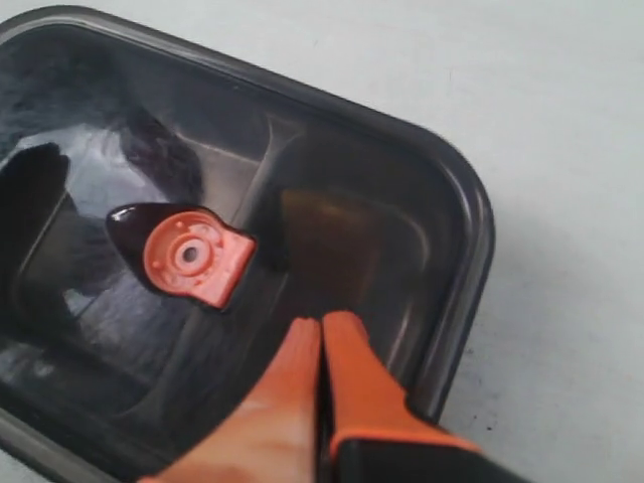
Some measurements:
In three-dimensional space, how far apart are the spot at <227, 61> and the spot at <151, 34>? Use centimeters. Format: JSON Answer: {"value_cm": 3.6}
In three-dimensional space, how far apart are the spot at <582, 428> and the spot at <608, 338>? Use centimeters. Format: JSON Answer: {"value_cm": 3.9}
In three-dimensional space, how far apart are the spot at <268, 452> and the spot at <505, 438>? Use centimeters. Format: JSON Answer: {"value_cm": 17.2}
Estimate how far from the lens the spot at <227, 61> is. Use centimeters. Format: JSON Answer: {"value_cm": 19.3}
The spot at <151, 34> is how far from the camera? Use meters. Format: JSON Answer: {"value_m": 0.201}
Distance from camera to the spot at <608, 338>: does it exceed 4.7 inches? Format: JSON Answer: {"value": true}
